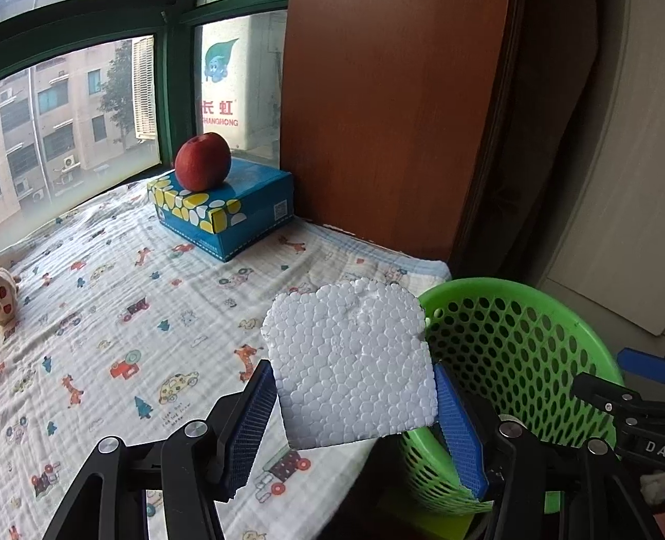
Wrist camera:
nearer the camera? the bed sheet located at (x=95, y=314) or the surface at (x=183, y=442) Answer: the surface at (x=183, y=442)
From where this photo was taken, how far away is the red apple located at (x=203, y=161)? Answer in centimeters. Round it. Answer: ~40 centimeters
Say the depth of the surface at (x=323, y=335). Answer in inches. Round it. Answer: ~4 inches
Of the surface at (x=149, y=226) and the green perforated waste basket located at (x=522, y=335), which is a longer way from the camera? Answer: the surface at (x=149, y=226)
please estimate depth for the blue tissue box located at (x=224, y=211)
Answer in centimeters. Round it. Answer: ~39 centimeters
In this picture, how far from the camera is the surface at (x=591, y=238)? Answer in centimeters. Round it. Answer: ~46 centimeters
